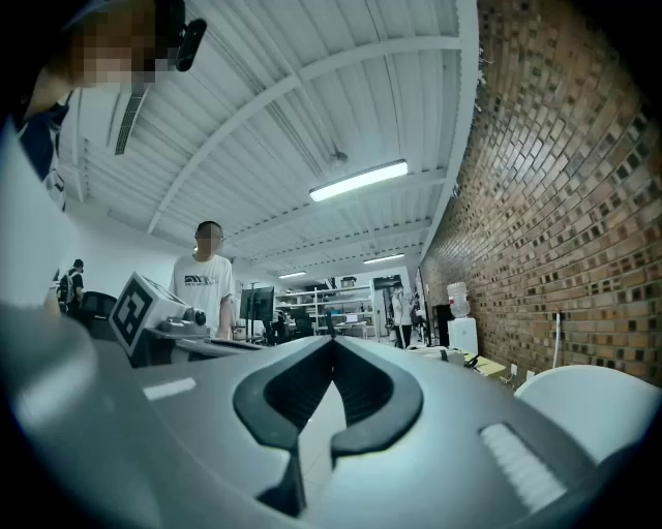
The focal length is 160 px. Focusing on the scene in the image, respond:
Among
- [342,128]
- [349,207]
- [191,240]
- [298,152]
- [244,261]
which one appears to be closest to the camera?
[342,128]

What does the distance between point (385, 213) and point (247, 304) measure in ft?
11.321

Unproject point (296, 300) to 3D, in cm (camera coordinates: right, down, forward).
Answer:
(-139.8, 142.2, 541.9)

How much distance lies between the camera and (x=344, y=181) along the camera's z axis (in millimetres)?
1615

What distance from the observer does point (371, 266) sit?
4.901 meters

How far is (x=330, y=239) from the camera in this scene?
3.970 m

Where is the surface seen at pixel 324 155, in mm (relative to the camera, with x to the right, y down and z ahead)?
(-138, -1316, 1732)

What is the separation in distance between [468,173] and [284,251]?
4416 mm

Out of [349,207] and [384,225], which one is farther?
[384,225]

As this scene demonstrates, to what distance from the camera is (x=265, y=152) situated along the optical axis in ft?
5.181

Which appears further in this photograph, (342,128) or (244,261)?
(244,261)

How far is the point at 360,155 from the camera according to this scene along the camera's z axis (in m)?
1.755

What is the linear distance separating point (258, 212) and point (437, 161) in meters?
3.049

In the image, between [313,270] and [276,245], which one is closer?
[276,245]

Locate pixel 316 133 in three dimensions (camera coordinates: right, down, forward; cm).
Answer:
(-21.5, -141.8, 145.2)

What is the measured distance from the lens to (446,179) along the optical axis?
1.760 m

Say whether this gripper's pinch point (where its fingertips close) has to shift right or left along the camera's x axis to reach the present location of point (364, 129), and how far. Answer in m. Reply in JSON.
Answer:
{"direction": "right", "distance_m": 0.333}

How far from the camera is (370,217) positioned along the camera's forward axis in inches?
123.03

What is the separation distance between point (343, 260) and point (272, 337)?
10.470 ft

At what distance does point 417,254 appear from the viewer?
469.3 cm

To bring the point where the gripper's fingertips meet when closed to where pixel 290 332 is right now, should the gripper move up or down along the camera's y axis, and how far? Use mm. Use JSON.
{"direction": "down", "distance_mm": 1980}

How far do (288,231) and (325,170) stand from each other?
6.140ft

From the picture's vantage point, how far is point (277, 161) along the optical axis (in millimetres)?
1740

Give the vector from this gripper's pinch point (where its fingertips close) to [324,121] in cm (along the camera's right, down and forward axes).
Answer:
(-10.9, -152.0, 120.9)

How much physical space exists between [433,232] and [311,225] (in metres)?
2.610

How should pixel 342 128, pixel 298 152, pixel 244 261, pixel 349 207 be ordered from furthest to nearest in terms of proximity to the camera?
1. pixel 244 261
2. pixel 349 207
3. pixel 298 152
4. pixel 342 128

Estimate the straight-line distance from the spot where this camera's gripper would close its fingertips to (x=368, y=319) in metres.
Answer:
4.945
